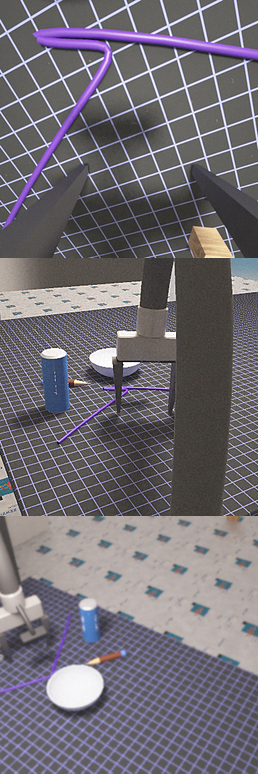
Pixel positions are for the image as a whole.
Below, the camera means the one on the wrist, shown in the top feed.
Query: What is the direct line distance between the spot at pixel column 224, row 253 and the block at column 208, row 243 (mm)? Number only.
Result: 15
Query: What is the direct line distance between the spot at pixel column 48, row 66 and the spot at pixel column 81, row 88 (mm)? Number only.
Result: 32
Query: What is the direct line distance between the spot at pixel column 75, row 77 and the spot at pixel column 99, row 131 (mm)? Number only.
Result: 53
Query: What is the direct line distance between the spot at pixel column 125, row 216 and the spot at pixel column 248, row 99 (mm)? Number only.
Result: 176
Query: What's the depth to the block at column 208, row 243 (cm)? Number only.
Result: 13.2
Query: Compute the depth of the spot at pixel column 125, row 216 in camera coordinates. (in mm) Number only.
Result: 150
